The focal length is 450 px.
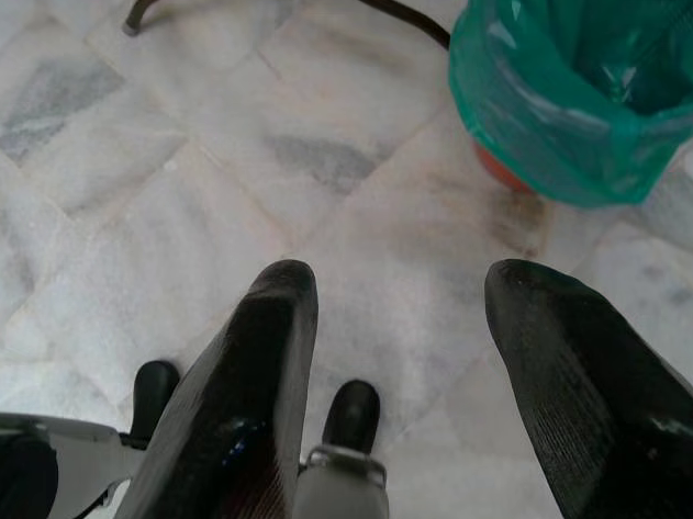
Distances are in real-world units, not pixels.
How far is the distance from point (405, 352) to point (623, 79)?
471 mm

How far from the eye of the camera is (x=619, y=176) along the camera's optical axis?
450 mm

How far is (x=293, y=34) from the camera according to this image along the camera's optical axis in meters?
0.796

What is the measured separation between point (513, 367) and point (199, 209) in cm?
70.8

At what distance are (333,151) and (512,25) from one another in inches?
13.86

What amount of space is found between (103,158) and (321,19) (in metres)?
0.460

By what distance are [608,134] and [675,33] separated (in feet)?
0.695

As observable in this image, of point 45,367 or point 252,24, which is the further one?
point 252,24

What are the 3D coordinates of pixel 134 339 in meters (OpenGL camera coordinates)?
(-0.331, -0.125, -0.690)

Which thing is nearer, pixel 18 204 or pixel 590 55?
pixel 590 55

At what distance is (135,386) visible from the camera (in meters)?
0.651

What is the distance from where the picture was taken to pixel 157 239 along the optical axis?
0.725 m

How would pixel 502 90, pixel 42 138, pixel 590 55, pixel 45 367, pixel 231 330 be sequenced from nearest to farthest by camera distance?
1. pixel 231 330
2. pixel 502 90
3. pixel 590 55
4. pixel 45 367
5. pixel 42 138

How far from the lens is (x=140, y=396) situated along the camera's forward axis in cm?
63.2

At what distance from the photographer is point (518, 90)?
0.434 meters

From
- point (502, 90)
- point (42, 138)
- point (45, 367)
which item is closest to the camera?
point (502, 90)

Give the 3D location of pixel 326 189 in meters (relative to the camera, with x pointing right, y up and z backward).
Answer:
(-0.033, 0.114, -0.723)

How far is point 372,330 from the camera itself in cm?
66.7

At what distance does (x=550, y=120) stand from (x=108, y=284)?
67.4 cm

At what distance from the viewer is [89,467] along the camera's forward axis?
409 millimetres

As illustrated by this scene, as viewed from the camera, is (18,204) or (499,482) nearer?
(499,482)

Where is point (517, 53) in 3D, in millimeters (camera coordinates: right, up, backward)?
(172, 207, -443)

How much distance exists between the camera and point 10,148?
79.5 cm
